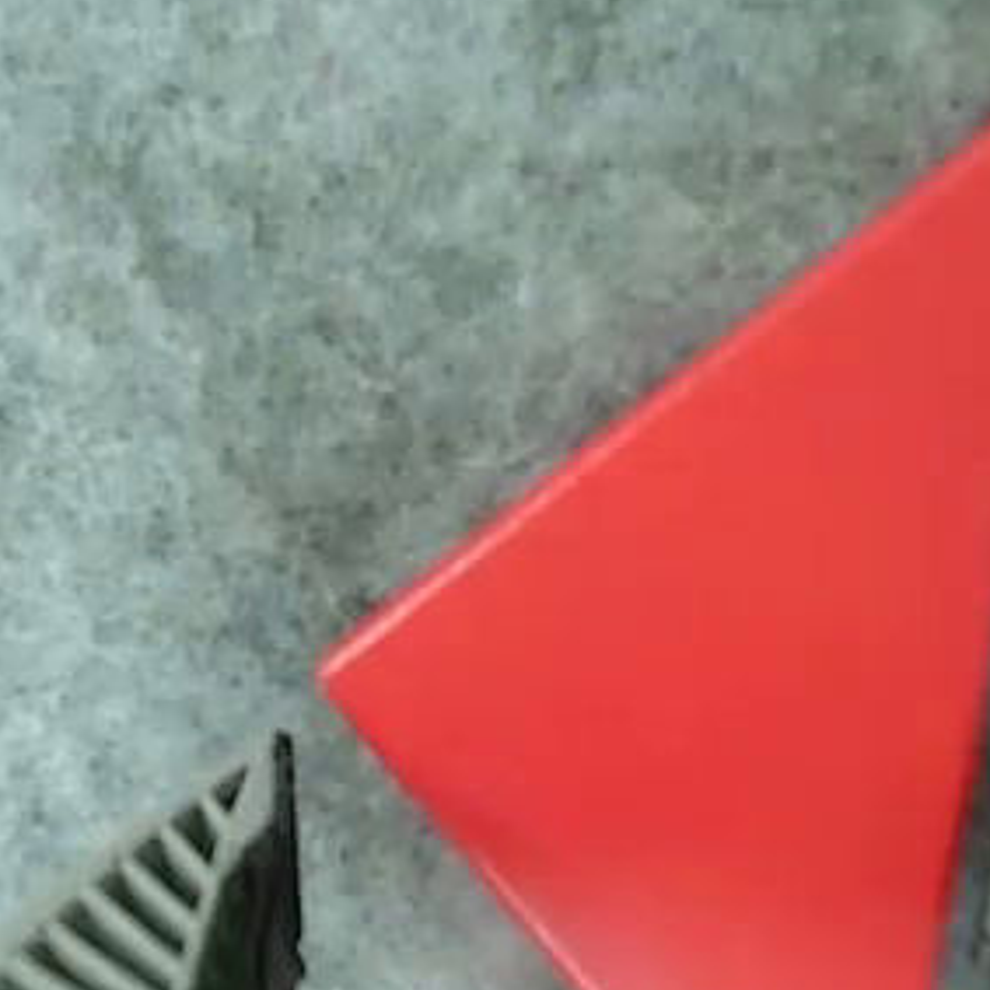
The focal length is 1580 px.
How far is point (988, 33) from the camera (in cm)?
11.2
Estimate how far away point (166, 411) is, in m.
0.121
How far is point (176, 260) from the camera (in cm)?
11.9
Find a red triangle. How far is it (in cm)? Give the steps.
Position in the image: (683, 694)
Endpoints: (412, 587), (983, 693)
Size in the image = √((983 - 412)² + (693 - 587)²) = 581 px
Physical size ≈ 4.1 cm
Depth = focal length · physical size / size in the image = 1580 · 4.1 / 581 = 11.1 cm
